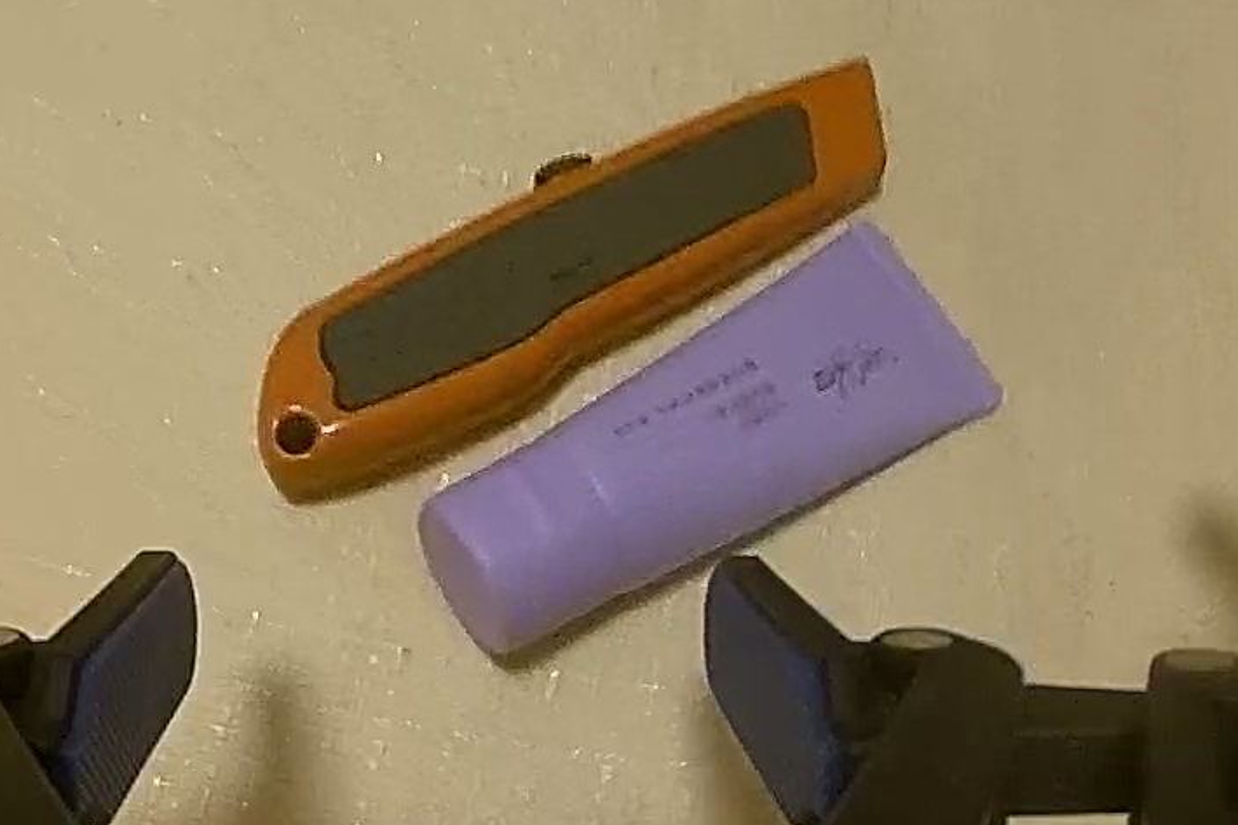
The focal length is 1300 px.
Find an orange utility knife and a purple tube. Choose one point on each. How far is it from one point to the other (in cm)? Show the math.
Orange utility knife: at (468, 330), depth ≈ 22.5 cm
Purple tube: at (836, 370), depth ≈ 21.2 cm
Offset in the image plane ≈ 6.2 cm
Depth offset = 22.5 − 21.2 = 1.3 cm
Straight-line distance = √(offset in the image plane² + depth offset²) = √(6.2² + 1.3²) = 6.3 cm
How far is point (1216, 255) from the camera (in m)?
0.251
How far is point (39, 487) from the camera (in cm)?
22.9
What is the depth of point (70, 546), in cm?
22.3
